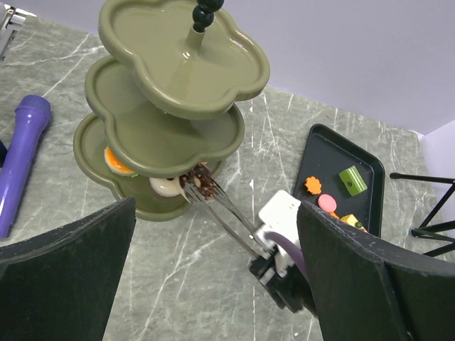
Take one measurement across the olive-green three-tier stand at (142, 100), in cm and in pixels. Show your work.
True span ~ 23.7 cm
Opposite edges: (85, 88), (243, 122)
Span in the image = sqrt((243 - 85)**2 + (122 - 88)**2) = 162 px
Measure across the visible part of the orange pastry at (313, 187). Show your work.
True span ~ 4.3 cm
Opposite edges: (309, 177), (317, 194)
Span in the image = sqrt((317 - 309)**2 + (194 - 177)**2) = 19 px
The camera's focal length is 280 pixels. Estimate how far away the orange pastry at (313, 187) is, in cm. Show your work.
Depth = focal length * true span / span in the image = 280 * 4.3 / 19 = 63.4 cm
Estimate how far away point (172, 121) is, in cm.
41.9
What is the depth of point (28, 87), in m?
0.503
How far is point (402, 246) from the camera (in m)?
0.684
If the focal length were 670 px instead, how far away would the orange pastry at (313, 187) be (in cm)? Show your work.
Depth = focal length * true span / span in the image = 670 * 4.3 / 19 = 151.6 cm
